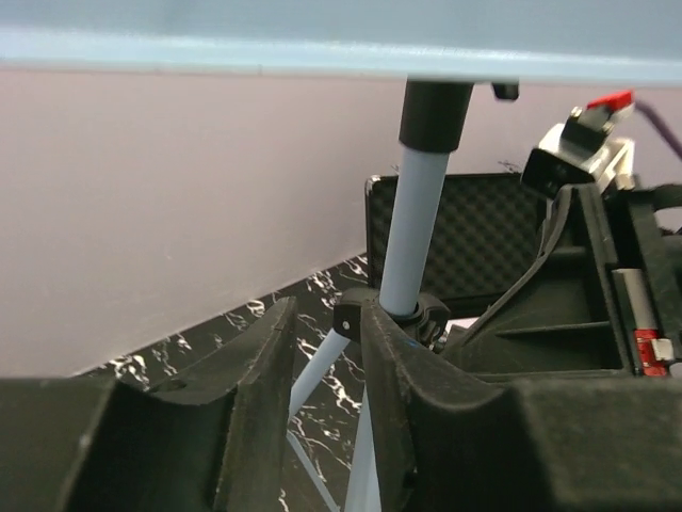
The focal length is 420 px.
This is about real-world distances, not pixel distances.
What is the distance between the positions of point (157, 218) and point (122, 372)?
220 mm

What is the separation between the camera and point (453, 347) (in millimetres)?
202

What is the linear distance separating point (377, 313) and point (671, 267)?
0.15 metres

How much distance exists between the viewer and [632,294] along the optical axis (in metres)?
0.18

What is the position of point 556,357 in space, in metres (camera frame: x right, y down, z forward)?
(0.104, 0.045, 0.192)

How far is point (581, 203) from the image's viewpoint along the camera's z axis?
0.21m

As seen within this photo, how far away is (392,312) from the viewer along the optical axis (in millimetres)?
212

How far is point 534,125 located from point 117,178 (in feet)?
2.02

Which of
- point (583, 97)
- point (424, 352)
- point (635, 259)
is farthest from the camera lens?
point (583, 97)

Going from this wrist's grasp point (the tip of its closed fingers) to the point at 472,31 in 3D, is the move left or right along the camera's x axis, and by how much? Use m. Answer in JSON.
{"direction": "right", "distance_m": 0.044}

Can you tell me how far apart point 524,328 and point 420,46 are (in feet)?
0.45

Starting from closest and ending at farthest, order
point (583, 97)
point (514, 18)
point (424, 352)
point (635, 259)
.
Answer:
point (424, 352) < point (514, 18) < point (635, 259) < point (583, 97)

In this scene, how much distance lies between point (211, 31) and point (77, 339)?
56.3cm

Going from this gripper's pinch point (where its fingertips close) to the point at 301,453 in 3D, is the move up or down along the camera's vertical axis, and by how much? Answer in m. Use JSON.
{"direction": "down", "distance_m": 0.203}

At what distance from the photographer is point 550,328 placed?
0.630ft

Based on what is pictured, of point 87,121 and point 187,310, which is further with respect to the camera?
point 187,310

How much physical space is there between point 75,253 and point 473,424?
576mm

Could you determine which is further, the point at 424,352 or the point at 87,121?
the point at 87,121

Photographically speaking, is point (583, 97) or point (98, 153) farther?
point (583, 97)

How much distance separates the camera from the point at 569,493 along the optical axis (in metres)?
0.03

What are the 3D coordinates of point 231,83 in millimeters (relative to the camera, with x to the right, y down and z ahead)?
(-136, -236, 559)

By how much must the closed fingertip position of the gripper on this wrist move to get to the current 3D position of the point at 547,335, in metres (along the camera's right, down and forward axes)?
(0.102, 0.017, 0.045)

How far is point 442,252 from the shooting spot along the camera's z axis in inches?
26.12

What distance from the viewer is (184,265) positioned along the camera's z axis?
61.7 cm

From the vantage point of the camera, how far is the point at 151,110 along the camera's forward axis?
1.657ft

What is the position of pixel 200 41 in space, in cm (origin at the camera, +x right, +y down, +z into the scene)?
(-3.6, -6.0, 11.3)

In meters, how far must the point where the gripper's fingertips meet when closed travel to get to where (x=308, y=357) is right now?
0.48
